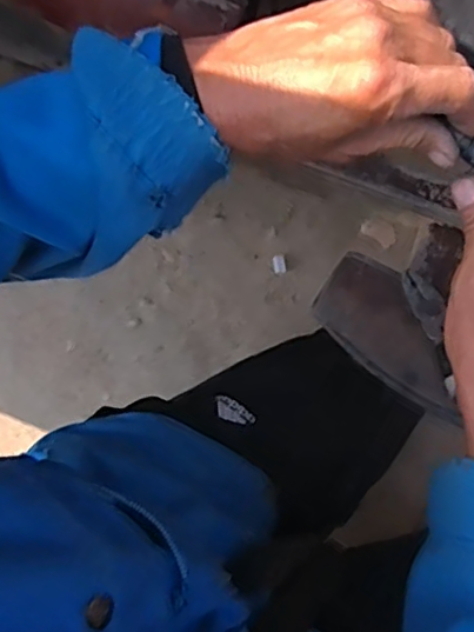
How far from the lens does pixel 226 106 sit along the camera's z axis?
0.32 metres

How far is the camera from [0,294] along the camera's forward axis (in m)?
0.88

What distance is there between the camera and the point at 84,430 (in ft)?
1.88

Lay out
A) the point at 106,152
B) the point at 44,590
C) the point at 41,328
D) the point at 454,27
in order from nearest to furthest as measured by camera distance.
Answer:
1. the point at 44,590
2. the point at 106,152
3. the point at 454,27
4. the point at 41,328

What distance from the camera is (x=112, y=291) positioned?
94.8cm

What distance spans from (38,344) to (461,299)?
0.70 m

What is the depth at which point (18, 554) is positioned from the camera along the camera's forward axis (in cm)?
28.4

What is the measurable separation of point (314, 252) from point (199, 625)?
659 millimetres

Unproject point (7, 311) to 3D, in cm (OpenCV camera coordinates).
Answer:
(-30.1, -0.7, 89.6)

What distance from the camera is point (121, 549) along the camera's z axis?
0.33 m

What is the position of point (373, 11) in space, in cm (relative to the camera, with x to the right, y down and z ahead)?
(6.5, -14.5, 31.1)

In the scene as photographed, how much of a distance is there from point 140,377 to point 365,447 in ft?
1.21

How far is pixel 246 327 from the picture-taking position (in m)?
0.94

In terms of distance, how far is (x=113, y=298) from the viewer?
947 millimetres

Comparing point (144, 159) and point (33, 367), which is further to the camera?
point (33, 367)

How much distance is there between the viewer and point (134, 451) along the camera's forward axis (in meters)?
0.54

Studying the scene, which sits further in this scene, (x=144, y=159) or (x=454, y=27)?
(x=454, y=27)

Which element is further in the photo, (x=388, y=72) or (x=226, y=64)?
(x=226, y=64)

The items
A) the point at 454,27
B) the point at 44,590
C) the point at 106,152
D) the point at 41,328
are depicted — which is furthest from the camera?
the point at 41,328

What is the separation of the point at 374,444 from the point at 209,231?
414mm

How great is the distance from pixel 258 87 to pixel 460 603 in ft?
0.88

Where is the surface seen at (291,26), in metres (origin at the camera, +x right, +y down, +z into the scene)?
(0.026, -0.142, 0.321)

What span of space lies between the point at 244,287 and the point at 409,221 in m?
0.31
